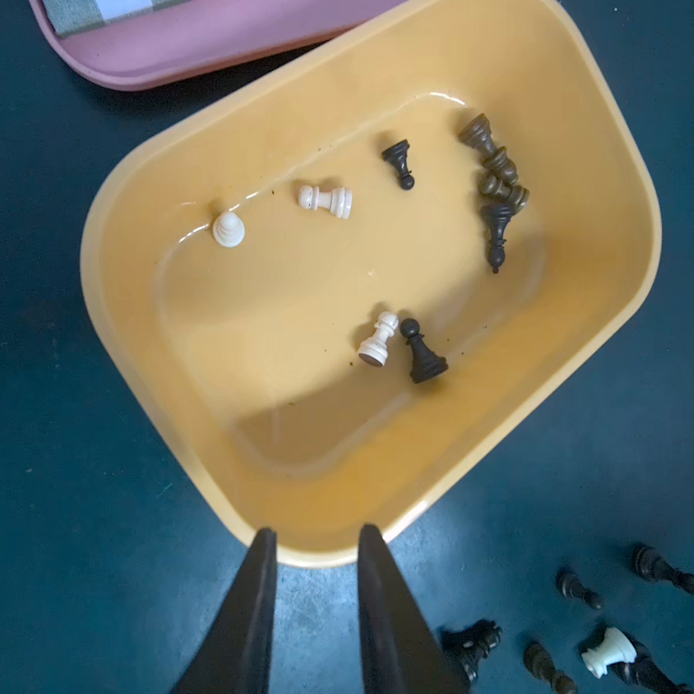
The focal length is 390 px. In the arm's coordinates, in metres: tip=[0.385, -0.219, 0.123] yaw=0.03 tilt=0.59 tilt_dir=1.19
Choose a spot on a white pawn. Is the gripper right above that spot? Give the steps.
White pawn: at (334, 200)
Spot straight below the gripper: (262, 460)
Offset right in the picture ≈ 0.037 m
Offset up in the picture ≈ 0.125 m
Picture right, in the arm's axes = (cos(yaw), sin(yaw)) = (cos(0.03), sin(0.03)) = (1.000, 0.030)
Picture up, in the arm's axes = (-sin(yaw), cos(yaw)) = (-0.030, 1.000)
Move = offset right * picture right + offset up * picture up = 0.037 * (1.000, 0.030) + 0.125 * (-0.030, 1.000) = (0.033, 0.126) m
New position = tip + move = (0.385, -0.219) + (0.033, 0.126) = (0.418, -0.093) m
Length of the move = sqrt(0.033^2 + 0.126^2) = 0.130 m
Lined up (within 0.02 m)? 0.130 >= 0.02, so no
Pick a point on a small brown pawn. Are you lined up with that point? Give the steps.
Small brown pawn: at (431, 365)
Spot straight below the gripper: (262, 460)
Offset right in the picture ≈ 0.087 m
Offset up in the picture ≈ 0.044 m
Picture right, in the arm's axes = (cos(yaw), sin(yaw)) = (cos(0.03), sin(0.03)) = (1.000, 0.030)
Picture up, in the arm's axes = (-sin(yaw), cos(yaw)) = (-0.030, 1.000)
Move = offset right * picture right + offset up * picture up = 0.087 * (1.000, 0.030) + 0.044 * (-0.030, 1.000) = (0.086, 0.047) m
New position = tip + move = (0.385, -0.219) + (0.086, 0.047) = (0.471, -0.172) m
Length of the move = sqrt(0.086^2 + 0.047^2) = 0.098 m
Lined up (within 0.02 m)? 0.098 >= 0.02, so no
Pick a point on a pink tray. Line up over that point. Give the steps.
Pink tray: at (195, 37)
Spot straight below the gripper: (262, 460)
Offset right in the picture ≈ -0.035 m
Offset up in the picture ≈ 0.198 m
Picture right, in the arm's axes = (cos(yaw), sin(yaw)) = (cos(0.03), sin(0.03)) = (1.000, 0.030)
Picture up, in the arm's axes = (-sin(yaw), cos(yaw)) = (-0.030, 1.000)
Move = offset right * picture right + offset up * picture up = -0.035 * (1.000, 0.030) + 0.198 * (-0.030, 1.000) = (-0.041, 0.197) m
New position = tip + move = (0.385, -0.219) + (-0.041, 0.197) = (0.344, -0.022) m
Length of the move = sqrt((-0.041)^2 + 0.197^2) = 0.201 m
Already lined up (within 0.02 m)? 0.201 >= 0.02, so no
